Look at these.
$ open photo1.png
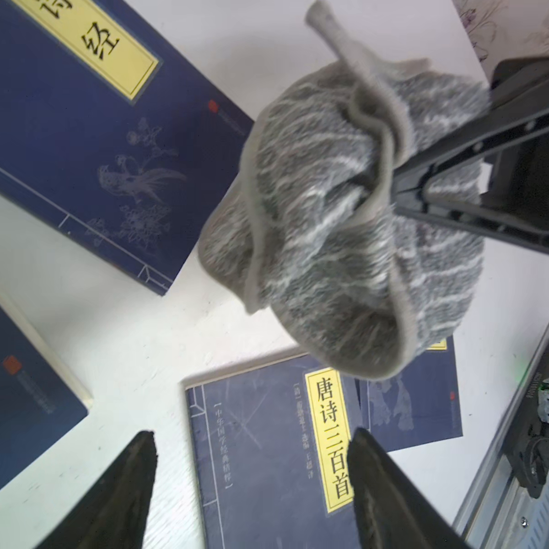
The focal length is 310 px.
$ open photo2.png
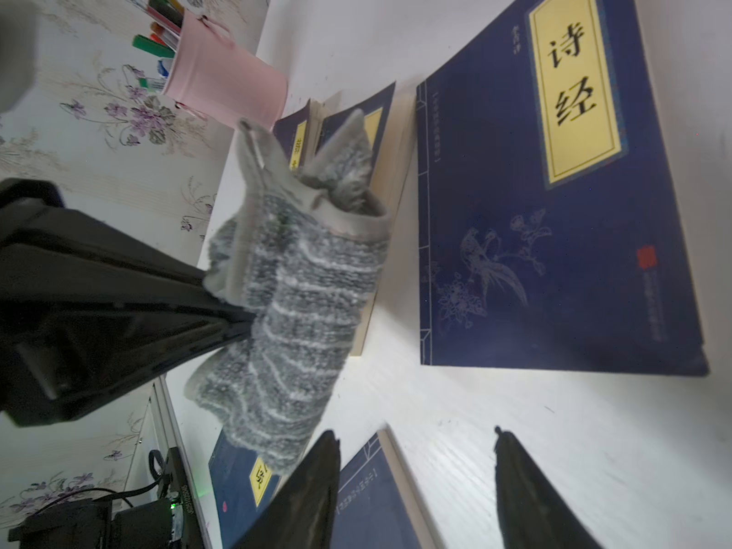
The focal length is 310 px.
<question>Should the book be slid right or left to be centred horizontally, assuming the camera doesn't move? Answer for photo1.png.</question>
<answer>Right</answer>
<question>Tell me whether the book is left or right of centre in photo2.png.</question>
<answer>Right</answer>
